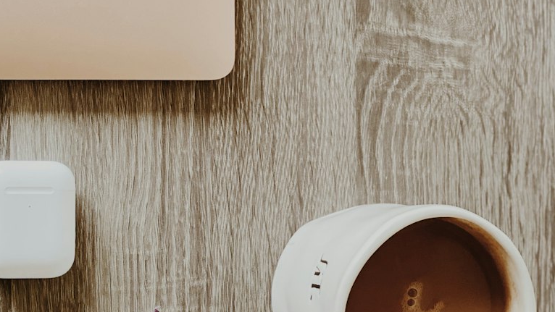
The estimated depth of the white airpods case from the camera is 0.533 m.
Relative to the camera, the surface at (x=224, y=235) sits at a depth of 0.569 m.
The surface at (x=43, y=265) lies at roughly 0.536 m from the camera.
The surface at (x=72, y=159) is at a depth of 0.561 m.
